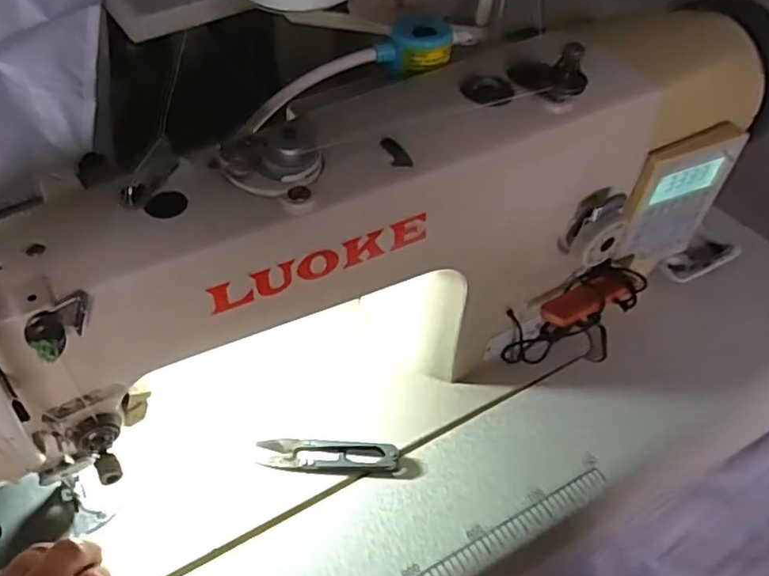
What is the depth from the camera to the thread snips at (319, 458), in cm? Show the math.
Edges: (256, 447), (401, 455)
True size across the line of sight ≈ 10.3 cm
Size in pixels = sqrt((401 - 256)^2 + (455 - 447)^2) = 145 px
Focal length ≈ 630 px
Depth = focal length * true size / size in pixels = 630 * 10.3 / 145 = 44.8 cm
